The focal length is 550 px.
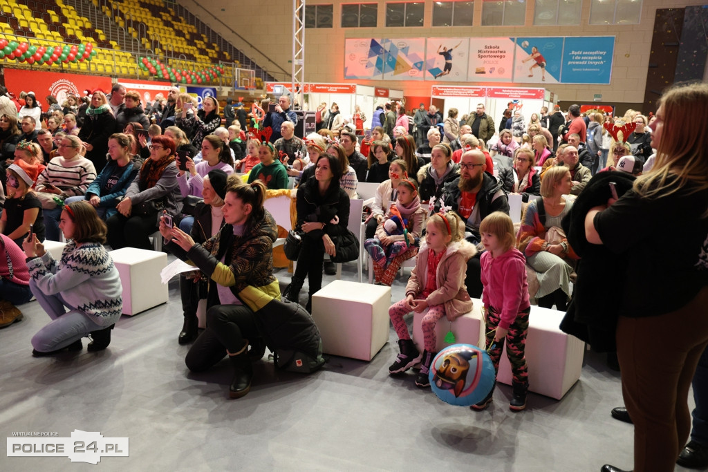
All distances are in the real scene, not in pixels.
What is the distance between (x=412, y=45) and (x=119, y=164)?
53.5 feet

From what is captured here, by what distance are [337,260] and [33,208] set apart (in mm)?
2409

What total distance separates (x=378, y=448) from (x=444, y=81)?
60.2 feet

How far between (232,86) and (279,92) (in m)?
6.77

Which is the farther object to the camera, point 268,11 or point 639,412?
point 268,11

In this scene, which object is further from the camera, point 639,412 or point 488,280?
point 488,280

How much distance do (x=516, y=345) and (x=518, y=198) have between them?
2790mm

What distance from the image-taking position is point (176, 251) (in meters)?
3.03

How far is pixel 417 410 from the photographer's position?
282cm

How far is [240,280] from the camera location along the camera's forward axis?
118 inches

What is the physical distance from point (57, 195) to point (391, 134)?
778cm

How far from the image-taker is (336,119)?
11.0 metres

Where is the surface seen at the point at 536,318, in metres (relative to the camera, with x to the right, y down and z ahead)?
(1.03, 0.46, 3.08)

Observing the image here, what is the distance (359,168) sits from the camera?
626 centimetres

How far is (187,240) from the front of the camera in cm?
280

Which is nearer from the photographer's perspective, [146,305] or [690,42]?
[146,305]

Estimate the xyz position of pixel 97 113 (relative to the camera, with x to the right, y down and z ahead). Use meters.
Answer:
(-2.97, -1.42, 6.32)

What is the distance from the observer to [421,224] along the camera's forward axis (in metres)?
4.39

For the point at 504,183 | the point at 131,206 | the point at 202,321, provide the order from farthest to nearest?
1. the point at 504,183
2. the point at 131,206
3. the point at 202,321

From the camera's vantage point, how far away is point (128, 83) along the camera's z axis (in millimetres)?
14203

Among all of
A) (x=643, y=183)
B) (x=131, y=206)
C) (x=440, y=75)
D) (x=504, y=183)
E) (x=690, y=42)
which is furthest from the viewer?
(x=440, y=75)

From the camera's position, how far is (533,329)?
9.73ft

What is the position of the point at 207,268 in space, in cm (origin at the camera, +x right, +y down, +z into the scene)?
(-77, 17, 285)
